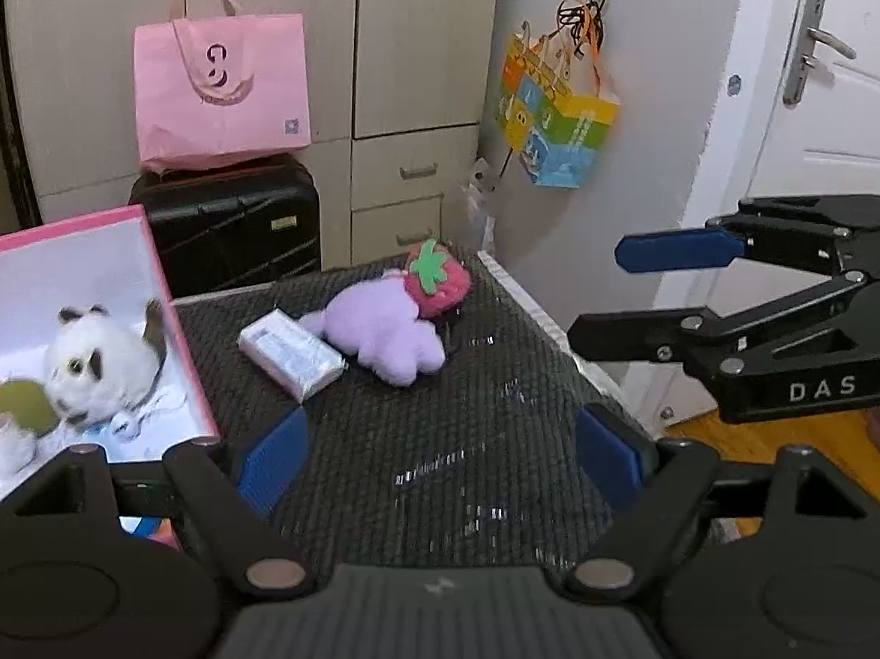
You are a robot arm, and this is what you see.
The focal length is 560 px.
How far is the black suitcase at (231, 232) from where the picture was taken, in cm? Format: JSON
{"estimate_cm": 93.7}
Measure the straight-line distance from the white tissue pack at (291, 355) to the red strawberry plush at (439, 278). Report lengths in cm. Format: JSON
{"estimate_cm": 14.2}
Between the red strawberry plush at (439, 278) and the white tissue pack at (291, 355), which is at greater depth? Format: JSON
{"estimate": "red strawberry plush"}
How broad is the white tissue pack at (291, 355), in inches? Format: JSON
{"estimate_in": 1.8}
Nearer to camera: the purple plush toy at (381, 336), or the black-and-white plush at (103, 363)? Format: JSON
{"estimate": "black-and-white plush"}
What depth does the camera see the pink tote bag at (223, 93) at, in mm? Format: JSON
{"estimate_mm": 898}
